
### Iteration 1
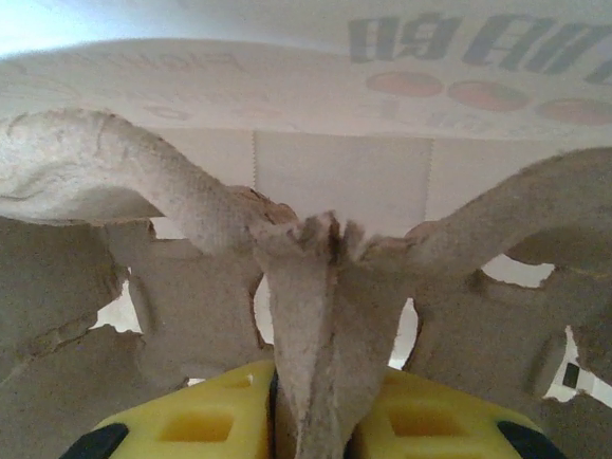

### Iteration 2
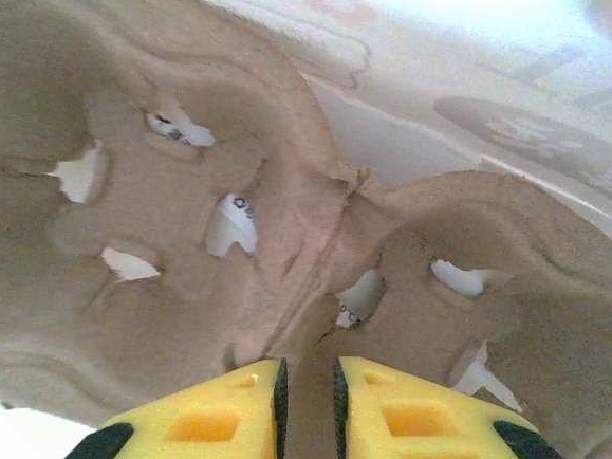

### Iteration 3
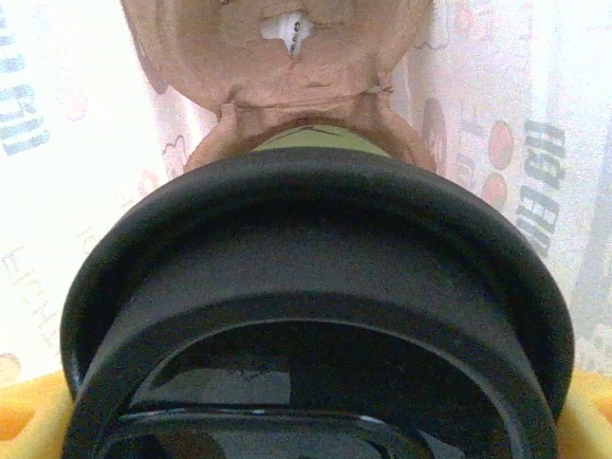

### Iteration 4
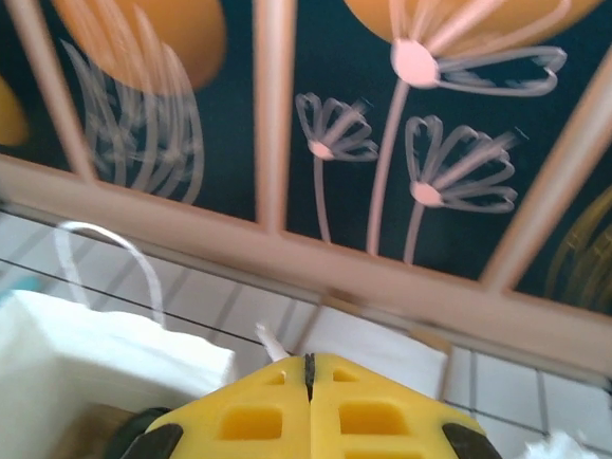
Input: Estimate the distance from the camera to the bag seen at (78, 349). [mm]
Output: About 431 millimeters.
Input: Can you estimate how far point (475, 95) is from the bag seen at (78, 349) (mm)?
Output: Estimated: 497 millimeters.
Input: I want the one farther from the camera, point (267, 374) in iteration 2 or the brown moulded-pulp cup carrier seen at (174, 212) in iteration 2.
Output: The brown moulded-pulp cup carrier seen at (174, 212) in iteration 2, by depth.
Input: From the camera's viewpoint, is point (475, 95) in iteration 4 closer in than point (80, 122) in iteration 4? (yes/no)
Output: Yes.
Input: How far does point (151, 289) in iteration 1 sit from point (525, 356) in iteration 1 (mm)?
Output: I get 99 millimeters.
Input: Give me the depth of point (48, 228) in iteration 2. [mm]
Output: Approximately 138 millimeters.
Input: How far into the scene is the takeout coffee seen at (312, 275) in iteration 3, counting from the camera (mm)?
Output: Approximately 54 millimeters.
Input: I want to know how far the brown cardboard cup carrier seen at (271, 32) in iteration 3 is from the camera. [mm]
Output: Close to 156 millimeters.
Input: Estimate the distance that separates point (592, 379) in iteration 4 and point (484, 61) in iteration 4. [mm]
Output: Roughly 546 millimeters.
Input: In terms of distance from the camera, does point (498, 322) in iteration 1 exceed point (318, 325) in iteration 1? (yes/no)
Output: Yes.
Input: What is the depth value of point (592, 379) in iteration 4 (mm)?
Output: The camera is 662 millimeters from point (592, 379) in iteration 4.
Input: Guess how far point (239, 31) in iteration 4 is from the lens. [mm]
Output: Somewhere near 473 millimeters.
